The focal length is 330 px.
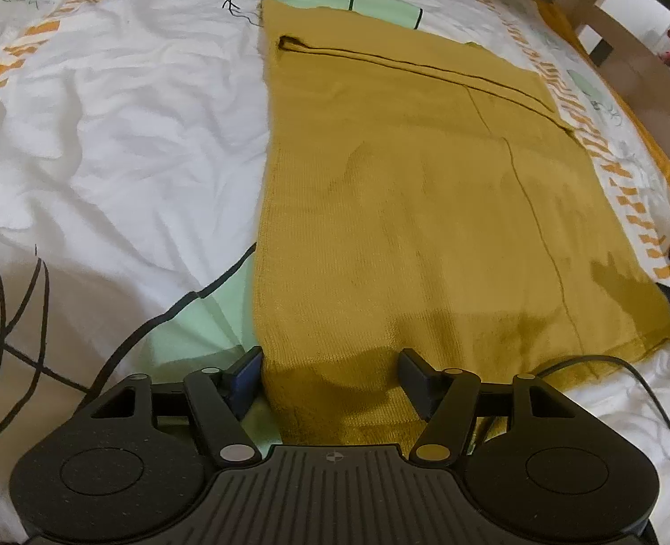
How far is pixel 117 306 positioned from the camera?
12.1 cm

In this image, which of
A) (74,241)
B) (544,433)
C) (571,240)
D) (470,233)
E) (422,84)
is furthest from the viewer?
(422,84)

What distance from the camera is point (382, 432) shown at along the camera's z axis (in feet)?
0.453

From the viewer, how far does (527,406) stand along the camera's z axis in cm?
7.1

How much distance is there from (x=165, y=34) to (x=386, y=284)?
1.048 ft

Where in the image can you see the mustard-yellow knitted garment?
(405, 196)

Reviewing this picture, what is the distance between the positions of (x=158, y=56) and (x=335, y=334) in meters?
0.283

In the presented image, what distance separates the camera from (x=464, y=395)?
0.274 ft

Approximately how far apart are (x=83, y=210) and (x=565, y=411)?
0.228 meters

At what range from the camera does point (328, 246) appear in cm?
17.1

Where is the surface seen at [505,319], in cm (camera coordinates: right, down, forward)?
(10.2, 2.8, 17.9)

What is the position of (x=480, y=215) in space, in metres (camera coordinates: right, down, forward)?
(0.100, -0.039, 0.210)

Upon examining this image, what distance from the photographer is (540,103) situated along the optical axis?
0.355 m

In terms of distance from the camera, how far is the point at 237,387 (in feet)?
0.335

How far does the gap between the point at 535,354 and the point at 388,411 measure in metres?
0.104

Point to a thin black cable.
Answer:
(643, 384)

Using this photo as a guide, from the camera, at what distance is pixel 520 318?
0.597ft

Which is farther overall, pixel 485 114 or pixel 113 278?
pixel 485 114

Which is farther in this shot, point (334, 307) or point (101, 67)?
point (101, 67)
